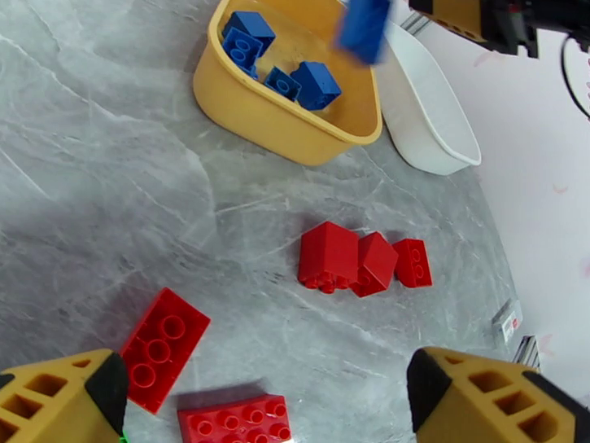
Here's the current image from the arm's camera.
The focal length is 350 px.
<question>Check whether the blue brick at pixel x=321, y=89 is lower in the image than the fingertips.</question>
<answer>No.</answer>
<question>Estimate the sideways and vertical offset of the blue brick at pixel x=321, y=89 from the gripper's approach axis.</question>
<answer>To line the gripper up with the blue brick at pixel x=321, y=89 in its own frame, it should move 47mm right and 38mm up.</answer>
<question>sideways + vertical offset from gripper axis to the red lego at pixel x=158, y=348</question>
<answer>In the tool frame, pointing the fingers straight at the red lego at pixel x=158, y=348 calls for a shift of 61mm left and 58mm down.</answer>
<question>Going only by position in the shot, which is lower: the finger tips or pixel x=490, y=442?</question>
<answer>Pixel x=490, y=442 is lower in the shot.</answer>
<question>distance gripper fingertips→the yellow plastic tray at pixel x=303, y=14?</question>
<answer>Around 408mm to the yellow plastic tray at pixel x=303, y=14.</answer>
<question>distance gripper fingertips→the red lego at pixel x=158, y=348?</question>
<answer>Around 98mm to the red lego at pixel x=158, y=348.</answer>
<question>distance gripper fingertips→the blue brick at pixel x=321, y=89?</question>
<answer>Around 267mm to the blue brick at pixel x=321, y=89.</answer>
